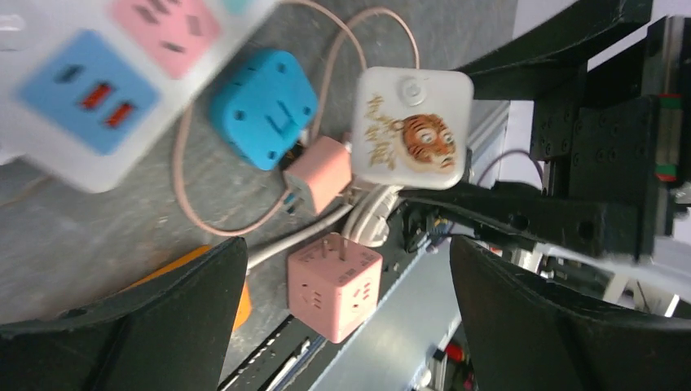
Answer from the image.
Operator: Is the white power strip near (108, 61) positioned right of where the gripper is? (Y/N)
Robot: N
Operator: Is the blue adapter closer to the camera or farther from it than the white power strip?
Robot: farther
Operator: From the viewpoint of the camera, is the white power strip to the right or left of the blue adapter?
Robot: left
